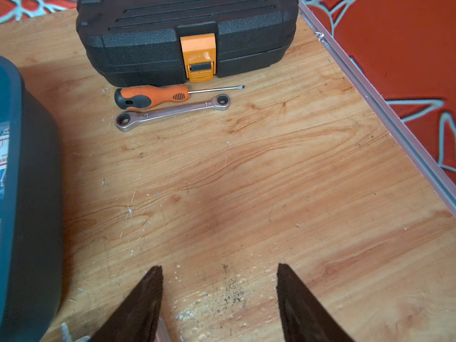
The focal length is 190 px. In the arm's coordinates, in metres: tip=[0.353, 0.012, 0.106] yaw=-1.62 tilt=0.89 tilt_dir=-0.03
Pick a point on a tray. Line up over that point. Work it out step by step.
Tray: at (35, 177)
Where the gripper would land: (223, 269)
Offset right in the picture ~ -0.147 m
Offset up in the picture ~ 0.060 m
Picture right, in the arm's axes = (cos(yaw), sin(yaw)) = (cos(-1.62), sin(-1.62)) = (-0.049, -0.999)
Picture up, in the arm's axes = (-sin(yaw), cos(yaw)) = (0.999, -0.049)
Move = offset right * picture right + offset up * picture up = -0.147 * (-0.049, -0.999) + 0.060 * (0.999, -0.049) = (0.067, 0.144) m
New position = tip + move = (0.353, 0.012) + (0.067, 0.144) = (0.420, 0.156) m
Distance to move = sqrt(0.067**2 + 0.144**2) = 0.159 m
Lined up already (within 0.02 m)? 0.159 >= 0.02, so no
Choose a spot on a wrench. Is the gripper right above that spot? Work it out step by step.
Wrench: at (171, 113)
Where the gripper would land: (223, 269)
Offset right in the picture ~ -0.064 m
Offset up in the picture ~ 0.158 m
Picture right, in the arm's axes = (cos(yaw), sin(yaw)) = (cos(-1.62), sin(-1.62)) = (-0.049, -0.999)
Picture up, in the arm's axes = (-sin(yaw), cos(yaw)) = (0.999, -0.049)
Move = offset right * picture right + offset up * picture up = -0.064 * (-0.049, -0.999) + 0.158 * (0.999, -0.049) = (0.161, 0.056) m
New position = tip + move = (0.353, 0.012) + (0.161, 0.056) = (0.514, 0.068) m
Distance to move = sqrt(0.161**2 + 0.056**2) = 0.170 m
Lined up (within 0.02 m)? 0.170 >= 0.02, so no
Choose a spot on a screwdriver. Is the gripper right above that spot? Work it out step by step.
Screwdriver: at (152, 96)
Where the gripper would land: (223, 269)
Offset right in the picture ~ -0.084 m
Offset up in the picture ~ 0.168 m
Picture right, in the arm's axes = (cos(yaw), sin(yaw)) = (cos(-1.62), sin(-1.62)) = (-0.049, -0.999)
Picture up, in the arm's axes = (-sin(yaw), cos(yaw)) = (0.999, -0.049)
Move = offset right * picture right + offset up * picture up = -0.084 * (-0.049, -0.999) + 0.168 * (0.999, -0.049) = (0.172, 0.076) m
New position = tip + move = (0.353, 0.012) + (0.172, 0.076) = (0.525, 0.088) m
Distance to move = sqrt(0.172**2 + 0.076**2) = 0.188 m
Lined up (within 0.02 m)? 0.188 >= 0.02, so no
